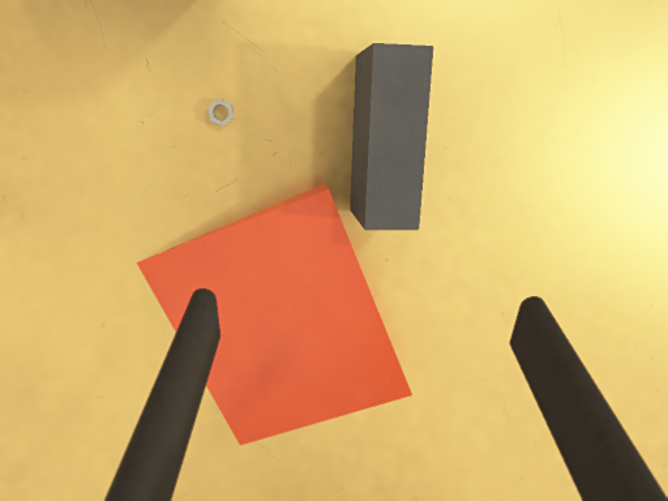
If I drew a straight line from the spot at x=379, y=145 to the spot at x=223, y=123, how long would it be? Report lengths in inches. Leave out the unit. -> 3
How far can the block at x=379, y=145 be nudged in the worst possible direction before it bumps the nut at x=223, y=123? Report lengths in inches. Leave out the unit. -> 2
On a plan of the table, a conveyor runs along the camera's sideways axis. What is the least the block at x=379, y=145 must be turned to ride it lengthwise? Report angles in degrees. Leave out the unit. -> 88
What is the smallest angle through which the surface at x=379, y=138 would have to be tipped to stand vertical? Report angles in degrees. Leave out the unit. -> 90
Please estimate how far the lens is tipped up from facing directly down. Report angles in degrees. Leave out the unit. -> 17
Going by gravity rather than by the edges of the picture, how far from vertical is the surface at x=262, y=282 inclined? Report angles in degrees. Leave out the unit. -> 79
